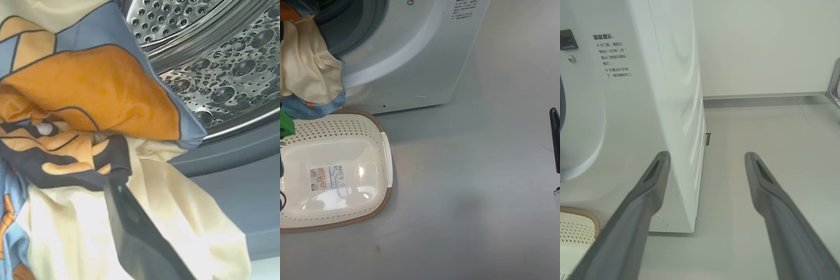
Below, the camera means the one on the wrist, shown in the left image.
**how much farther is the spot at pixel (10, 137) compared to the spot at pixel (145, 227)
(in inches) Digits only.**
2.0

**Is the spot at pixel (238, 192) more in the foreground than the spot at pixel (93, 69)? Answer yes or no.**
no

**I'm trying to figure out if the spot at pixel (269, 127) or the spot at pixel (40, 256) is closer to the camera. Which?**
spot at pixel (40, 256)

